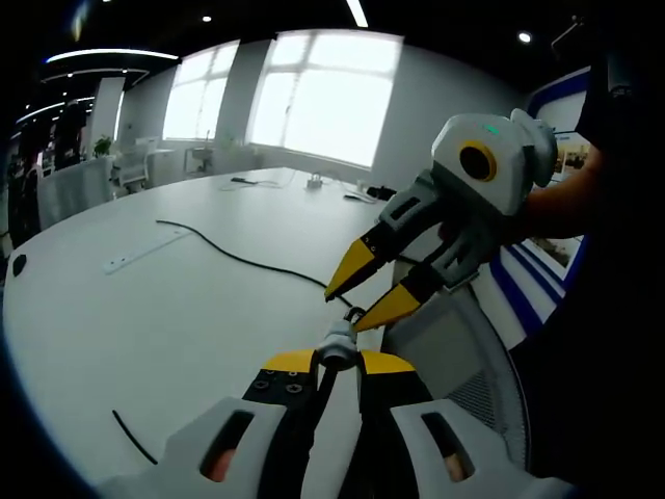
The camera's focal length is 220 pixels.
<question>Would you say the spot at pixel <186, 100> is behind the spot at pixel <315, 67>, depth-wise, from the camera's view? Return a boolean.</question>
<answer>true</answer>
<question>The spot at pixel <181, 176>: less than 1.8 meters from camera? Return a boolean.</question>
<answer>false</answer>
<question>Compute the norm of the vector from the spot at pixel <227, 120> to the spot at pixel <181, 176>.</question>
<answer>1.17 meters</answer>
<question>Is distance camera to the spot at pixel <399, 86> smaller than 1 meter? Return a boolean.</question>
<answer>false</answer>
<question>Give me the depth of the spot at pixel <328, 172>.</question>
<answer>2.46 meters</answer>
